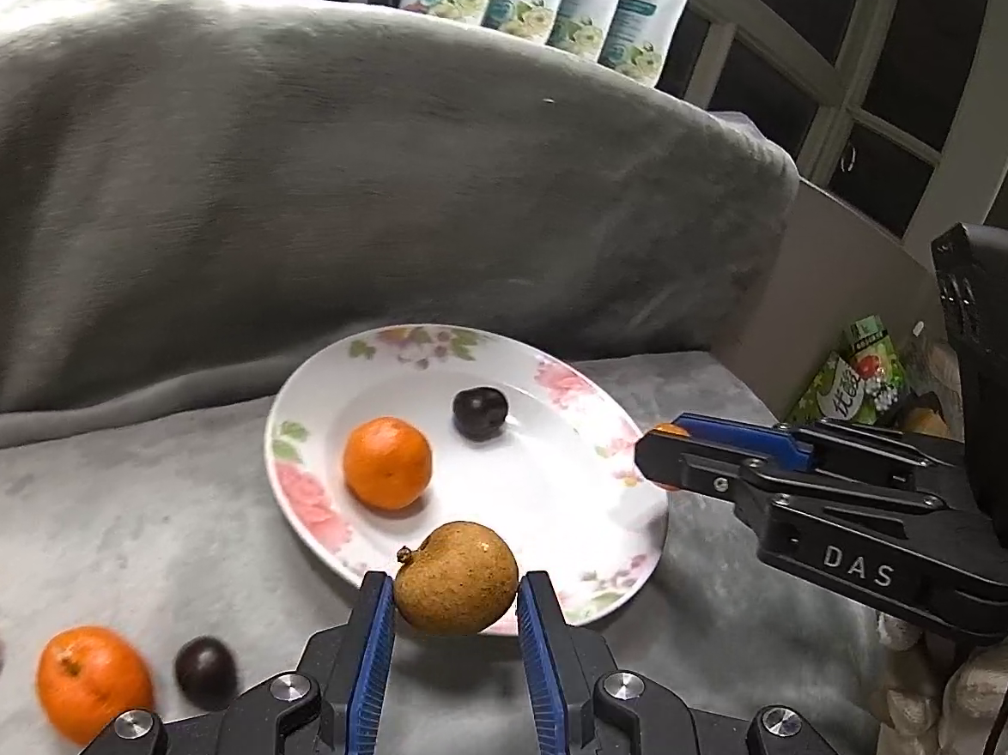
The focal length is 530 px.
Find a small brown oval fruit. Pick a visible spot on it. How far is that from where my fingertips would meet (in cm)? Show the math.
Where the fingertips would meet: pixel (456, 588), depth ≈ 13.1 cm
Small brown oval fruit: pixel (455, 587), depth ≈ 11.0 cm
Ahead = object depth − fingertip depth = 11.0 − 13.1 = -2.1 cm
Right of the fingertips ≈ 0.0 cm
Down from the fingertips ≈ -0.6 cm
Distance = √(ahead² + right² + down²) = √((-2.1)² + 0.0² + (-0.6)²) = 2.2 cm
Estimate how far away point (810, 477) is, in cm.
13.3
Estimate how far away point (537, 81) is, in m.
0.206
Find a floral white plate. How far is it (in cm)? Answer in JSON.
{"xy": [555, 482], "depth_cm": 25.4}
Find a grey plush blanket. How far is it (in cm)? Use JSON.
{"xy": [82, 211], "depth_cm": 15.9}
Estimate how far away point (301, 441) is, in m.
0.213
